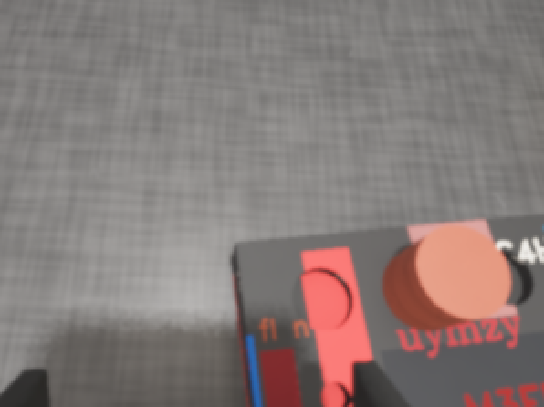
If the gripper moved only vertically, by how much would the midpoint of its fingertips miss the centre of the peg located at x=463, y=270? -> 4 in
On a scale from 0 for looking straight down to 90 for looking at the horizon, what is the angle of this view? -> 23 deg
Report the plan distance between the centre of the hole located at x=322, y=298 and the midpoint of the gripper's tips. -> 2 in
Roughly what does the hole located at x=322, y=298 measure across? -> 1 in
